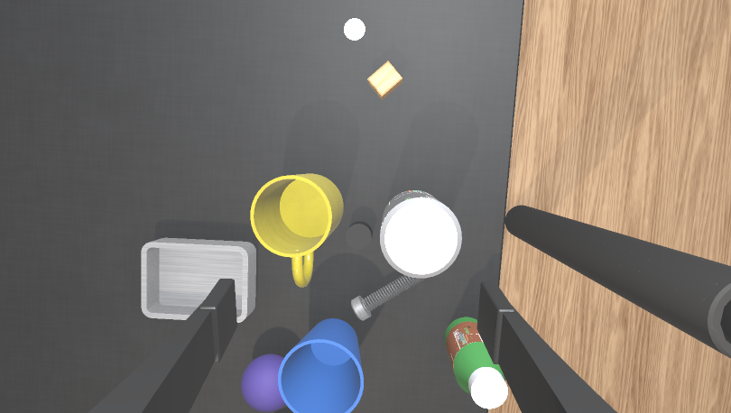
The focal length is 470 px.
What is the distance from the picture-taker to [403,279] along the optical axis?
48.5 centimetres

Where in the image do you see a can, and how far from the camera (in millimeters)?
(420, 234), 374 millimeters

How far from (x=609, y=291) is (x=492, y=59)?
3.530 feet

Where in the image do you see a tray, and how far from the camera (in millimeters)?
(194, 275), 511 millimeters

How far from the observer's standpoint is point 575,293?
4.325 feet

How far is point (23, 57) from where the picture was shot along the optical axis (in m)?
0.503

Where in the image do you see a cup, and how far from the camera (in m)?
[323,372], 0.494 m

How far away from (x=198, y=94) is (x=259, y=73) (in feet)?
0.225

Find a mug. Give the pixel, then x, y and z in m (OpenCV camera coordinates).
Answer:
(296, 218), at (-0.073, 0.013, 0.498)

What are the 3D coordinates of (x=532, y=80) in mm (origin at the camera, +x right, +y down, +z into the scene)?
(456, -343, 1275)

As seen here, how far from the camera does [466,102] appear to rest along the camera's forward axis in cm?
48.2

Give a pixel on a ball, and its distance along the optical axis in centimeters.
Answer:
[263,383], 46.3 centimeters

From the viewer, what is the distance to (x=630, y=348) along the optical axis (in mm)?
1323

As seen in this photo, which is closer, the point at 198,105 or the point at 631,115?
the point at 198,105

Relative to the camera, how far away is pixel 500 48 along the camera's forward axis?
0.475 metres

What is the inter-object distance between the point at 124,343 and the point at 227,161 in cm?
23.7

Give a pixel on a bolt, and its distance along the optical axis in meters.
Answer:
(382,296), 0.485 meters

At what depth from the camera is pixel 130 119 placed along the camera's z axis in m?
0.503

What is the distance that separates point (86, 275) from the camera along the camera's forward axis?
1.708 feet

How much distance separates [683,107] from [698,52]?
148 millimetres

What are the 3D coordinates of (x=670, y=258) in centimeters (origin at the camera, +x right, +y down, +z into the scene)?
(37.5, 6.4, 57.6)
